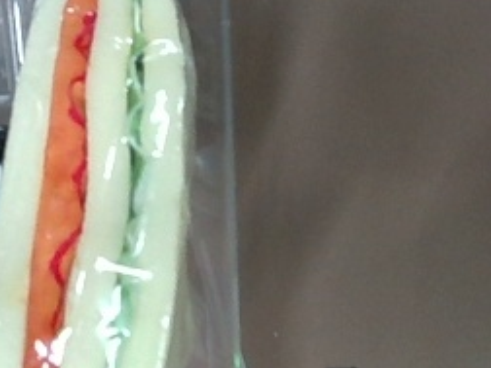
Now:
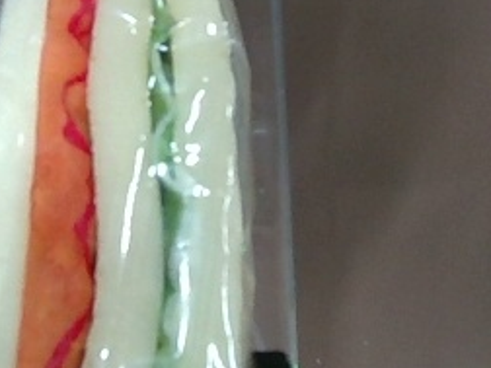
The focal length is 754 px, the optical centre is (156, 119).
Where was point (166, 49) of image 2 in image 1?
[140, 61]
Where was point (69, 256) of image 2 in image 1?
[68, 192]
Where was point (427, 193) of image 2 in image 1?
[370, 193]
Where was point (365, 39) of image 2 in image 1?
[319, 62]
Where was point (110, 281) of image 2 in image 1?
[94, 210]
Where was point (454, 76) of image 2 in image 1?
[394, 96]
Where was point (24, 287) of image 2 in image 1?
[38, 211]
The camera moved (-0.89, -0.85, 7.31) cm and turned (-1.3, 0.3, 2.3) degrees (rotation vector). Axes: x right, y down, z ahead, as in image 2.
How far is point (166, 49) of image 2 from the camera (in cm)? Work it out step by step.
Same point in image 1: (140, 61)
Lens distortion: small
Corrected for the turn = (140, 61) rotated by (1.3, -0.3, -2.3) degrees = (133, 45)
Parallax in x = 133 - 166 = -33 px
Pixels from centre = 133 - 156 = -23 px
Depth = (focal length * move right - pixels from centre * move ahead) / parallax = (754 * (-0.89) - (-23) * 7.31) / (-33) = (-671.06 - (-168.13)) / (-33) = -502.93 / (-33) = 15.2 cm
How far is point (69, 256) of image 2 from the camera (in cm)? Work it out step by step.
Same point in image 1: (68, 192)
Lens distortion: small
Corrected for the turn = (68, 192) rotated by (1.3, -0.3, -2.3) degrees = (67, 178)
Parallax in y = 178 - 256 = -78 px
Pixels from centre = 178 - 119 = 59 px
Depth = (focal length * move down - pixels from centre * move ahead) / parallax = (754 * (-0.85) - 59 * 7.31) / (-78) = (-640.9 - 431.29) / (-78) = -1072.19 / (-78) = 13.7 cm
